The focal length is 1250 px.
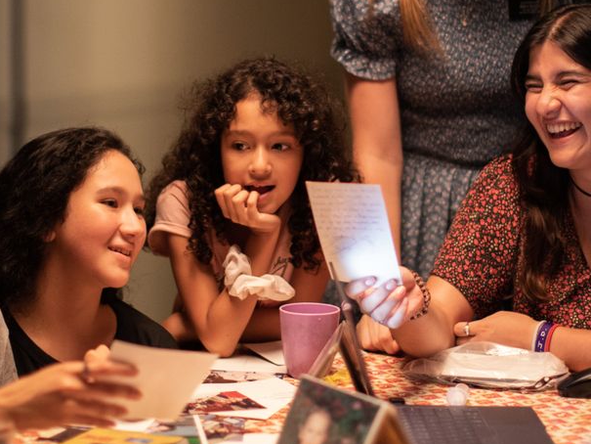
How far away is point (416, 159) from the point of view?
3121 millimetres

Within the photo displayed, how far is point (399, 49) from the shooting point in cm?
304

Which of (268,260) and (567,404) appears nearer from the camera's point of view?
(567,404)

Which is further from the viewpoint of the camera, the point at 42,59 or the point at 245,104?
the point at 42,59

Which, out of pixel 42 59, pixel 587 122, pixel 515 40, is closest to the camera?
pixel 587 122

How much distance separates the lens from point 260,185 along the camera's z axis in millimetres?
2664

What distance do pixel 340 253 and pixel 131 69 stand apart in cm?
369

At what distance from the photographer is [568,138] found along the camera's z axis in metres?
2.53

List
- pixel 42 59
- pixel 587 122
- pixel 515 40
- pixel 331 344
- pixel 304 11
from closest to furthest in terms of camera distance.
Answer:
pixel 331 344, pixel 587 122, pixel 515 40, pixel 42 59, pixel 304 11

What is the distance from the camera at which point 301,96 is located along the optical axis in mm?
2697

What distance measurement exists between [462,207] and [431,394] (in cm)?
65

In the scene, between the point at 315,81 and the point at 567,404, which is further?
the point at 315,81

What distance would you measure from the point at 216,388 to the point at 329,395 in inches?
19.5

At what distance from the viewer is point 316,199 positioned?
2069 mm

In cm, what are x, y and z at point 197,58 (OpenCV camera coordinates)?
(-47, -79, 603)

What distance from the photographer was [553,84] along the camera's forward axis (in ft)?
8.37

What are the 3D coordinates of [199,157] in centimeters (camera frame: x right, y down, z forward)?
(-21, -14, 276)

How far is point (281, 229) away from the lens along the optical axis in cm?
272

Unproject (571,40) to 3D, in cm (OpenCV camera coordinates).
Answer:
(57, -37, 254)

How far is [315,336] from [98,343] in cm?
45

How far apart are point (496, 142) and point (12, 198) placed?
1.22m

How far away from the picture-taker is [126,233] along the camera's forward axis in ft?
7.63

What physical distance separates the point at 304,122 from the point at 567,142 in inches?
22.2
